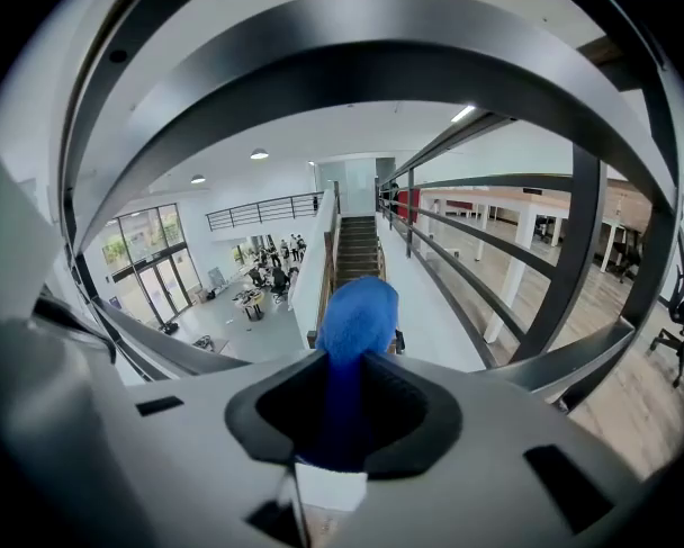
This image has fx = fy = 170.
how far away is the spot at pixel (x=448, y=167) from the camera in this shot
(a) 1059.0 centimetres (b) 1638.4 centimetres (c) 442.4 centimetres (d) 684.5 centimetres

c

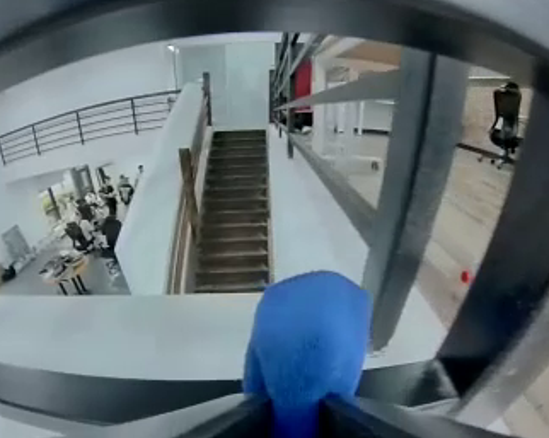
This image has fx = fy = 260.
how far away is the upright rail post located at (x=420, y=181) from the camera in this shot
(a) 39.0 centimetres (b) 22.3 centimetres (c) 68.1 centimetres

b

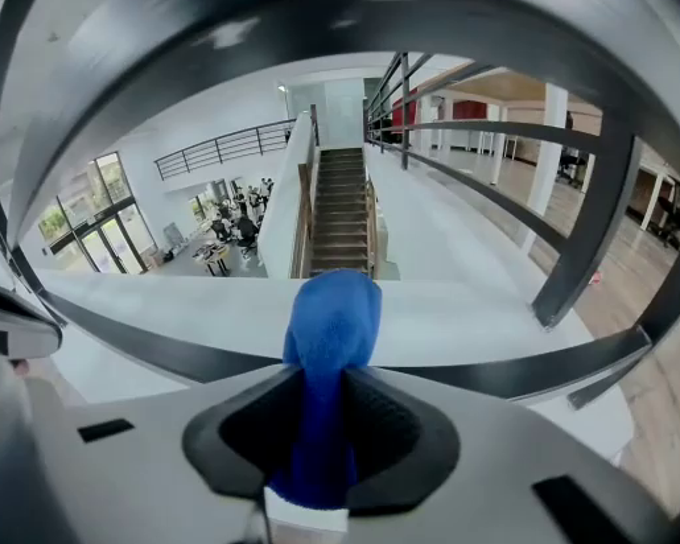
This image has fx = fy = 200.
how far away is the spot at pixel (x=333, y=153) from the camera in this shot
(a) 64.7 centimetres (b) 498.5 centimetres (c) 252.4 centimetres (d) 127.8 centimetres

b

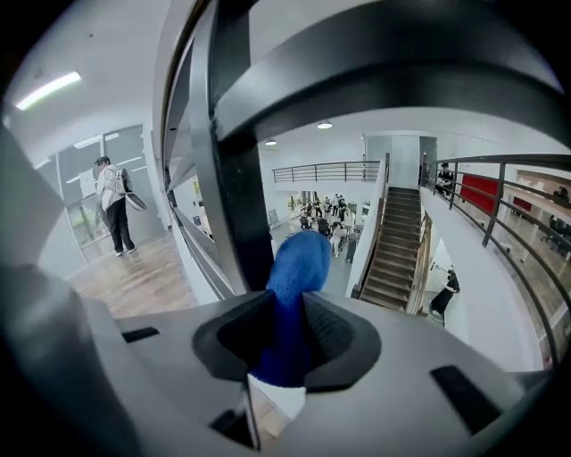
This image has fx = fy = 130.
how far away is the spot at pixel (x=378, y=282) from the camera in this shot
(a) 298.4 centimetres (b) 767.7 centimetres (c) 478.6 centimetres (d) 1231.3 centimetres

a

